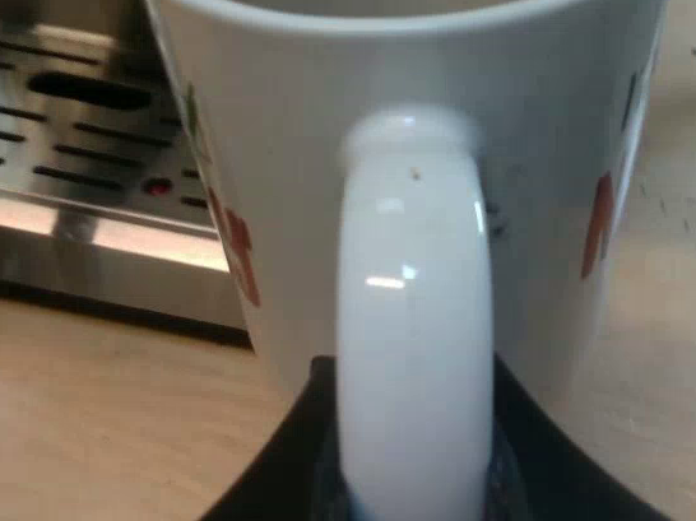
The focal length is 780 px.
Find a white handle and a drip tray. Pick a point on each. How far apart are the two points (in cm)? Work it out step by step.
White handle: pixel (414, 322), depth ≈ 8.0 cm
Drip tray: pixel (92, 199), depth ≈ 30.6 cm
Offset across the image ≈ 12.2 cm
Depth offset = 30.6 - 8.0 = 22.6 cm
Straight-line distance = √(offset across the image² + depth offset²) = √(12.2² + 22.6²) = 25.7 cm
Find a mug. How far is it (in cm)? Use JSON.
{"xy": [412, 91], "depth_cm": 10.0}
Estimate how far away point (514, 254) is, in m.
0.129
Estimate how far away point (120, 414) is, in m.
0.301
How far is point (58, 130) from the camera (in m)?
0.332
